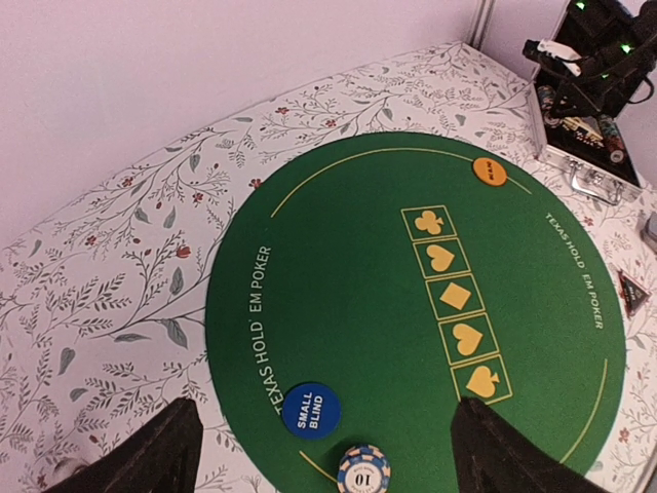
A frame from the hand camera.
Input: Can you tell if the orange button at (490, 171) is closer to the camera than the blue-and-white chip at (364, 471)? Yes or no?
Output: no
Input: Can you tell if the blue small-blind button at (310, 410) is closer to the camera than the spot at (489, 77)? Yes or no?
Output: yes
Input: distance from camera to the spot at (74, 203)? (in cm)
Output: The depth is 37.7 cm.
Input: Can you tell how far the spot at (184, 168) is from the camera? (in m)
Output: Around 0.411 m.
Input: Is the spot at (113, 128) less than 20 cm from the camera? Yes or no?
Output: no
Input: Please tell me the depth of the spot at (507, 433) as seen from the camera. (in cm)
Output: Close to 6.7 cm.
